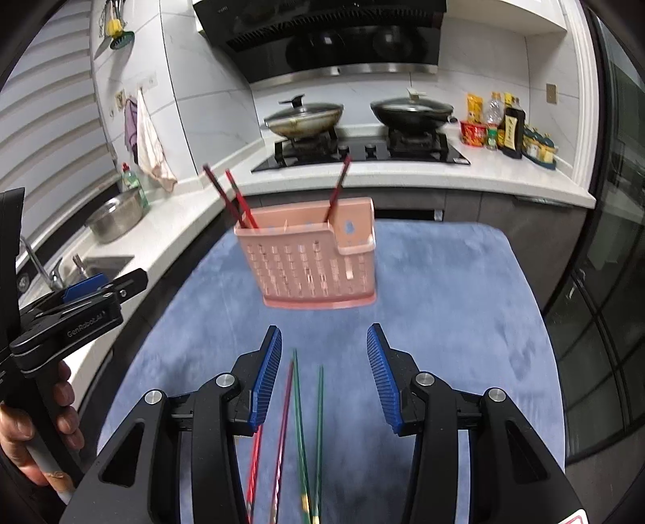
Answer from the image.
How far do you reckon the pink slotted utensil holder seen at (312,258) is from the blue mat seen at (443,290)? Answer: I'd say 22.3 cm.
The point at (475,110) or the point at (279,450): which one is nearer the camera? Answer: The point at (279,450), it seems.
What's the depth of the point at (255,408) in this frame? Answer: Looks like 6.9 cm.
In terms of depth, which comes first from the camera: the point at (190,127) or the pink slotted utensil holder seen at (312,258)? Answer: The pink slotted utensil holder seen at (312,258) is closer.
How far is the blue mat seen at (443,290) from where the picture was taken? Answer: I'd say 37.8 cm.
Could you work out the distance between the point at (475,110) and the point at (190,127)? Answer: Straight line: 122.2 cm.
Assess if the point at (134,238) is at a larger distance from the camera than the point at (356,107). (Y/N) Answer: N
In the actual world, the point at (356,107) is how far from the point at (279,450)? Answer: Approximately 128.2 cm.
